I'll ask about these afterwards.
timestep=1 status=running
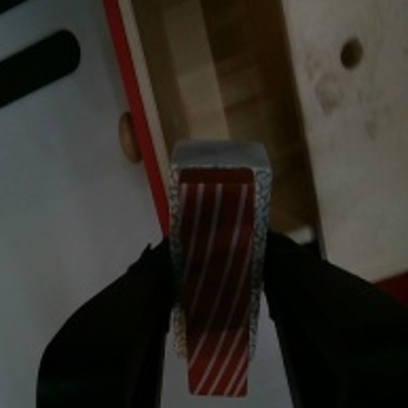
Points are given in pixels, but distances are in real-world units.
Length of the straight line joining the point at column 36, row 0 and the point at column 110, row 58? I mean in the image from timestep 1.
5.7 centimeters

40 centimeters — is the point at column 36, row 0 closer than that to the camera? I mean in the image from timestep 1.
yep

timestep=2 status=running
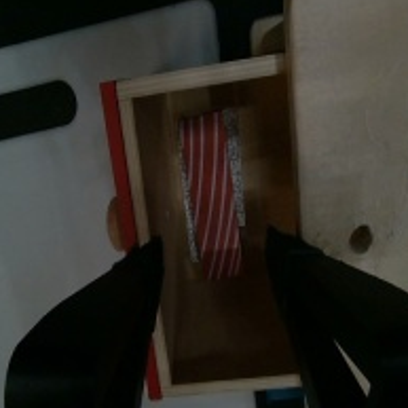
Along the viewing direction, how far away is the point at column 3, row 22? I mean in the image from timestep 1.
23.1 centimeters

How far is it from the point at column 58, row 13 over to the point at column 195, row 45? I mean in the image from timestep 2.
7.9 centimeters

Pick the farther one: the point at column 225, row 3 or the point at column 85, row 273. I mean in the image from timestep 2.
the point at column 85, row 273

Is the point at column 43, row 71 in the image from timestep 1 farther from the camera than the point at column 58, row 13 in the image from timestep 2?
yep

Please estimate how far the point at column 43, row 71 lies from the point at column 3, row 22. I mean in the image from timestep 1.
3.6 centimeters

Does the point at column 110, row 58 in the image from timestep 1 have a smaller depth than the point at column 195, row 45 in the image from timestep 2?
nope

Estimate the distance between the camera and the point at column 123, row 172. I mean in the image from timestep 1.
25.0 centimeters

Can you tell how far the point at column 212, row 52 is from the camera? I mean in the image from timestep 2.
19.4 centimeters

